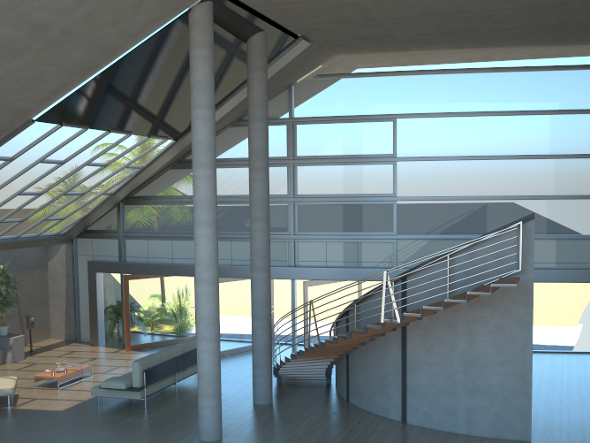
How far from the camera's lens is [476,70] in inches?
685

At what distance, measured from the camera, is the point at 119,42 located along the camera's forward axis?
40.5 feet

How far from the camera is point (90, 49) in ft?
39.7

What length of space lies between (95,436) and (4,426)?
1.85m

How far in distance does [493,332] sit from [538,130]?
6.62m

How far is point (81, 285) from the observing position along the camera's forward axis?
21.6 m

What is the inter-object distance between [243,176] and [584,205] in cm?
792

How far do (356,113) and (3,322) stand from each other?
997 cm

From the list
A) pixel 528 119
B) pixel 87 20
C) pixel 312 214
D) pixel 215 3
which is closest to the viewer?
pixel 87 20

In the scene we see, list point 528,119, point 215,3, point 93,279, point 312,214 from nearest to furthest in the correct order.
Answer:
point 215,3, point 528,119, point 312,214, point 93,279

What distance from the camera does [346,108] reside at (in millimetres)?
18183

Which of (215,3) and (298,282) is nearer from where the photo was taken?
(215,3)

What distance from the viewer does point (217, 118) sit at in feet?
58.7

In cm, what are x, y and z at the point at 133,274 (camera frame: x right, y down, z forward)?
(-414, 137, 2029)

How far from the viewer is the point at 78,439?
41.9 ft

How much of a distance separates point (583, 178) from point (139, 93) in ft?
31.7

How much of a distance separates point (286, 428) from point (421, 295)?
3.22 meters

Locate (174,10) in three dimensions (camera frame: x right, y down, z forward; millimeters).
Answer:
(-1829, -3205, 12228)

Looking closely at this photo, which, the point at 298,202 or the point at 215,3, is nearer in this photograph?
the point at 215,3

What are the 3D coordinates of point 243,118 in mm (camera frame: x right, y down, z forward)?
(-1232, -2468, 19035)

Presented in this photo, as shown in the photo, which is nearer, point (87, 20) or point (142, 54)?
point (87, 20)

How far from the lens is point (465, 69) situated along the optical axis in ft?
57.3

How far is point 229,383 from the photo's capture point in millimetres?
16496
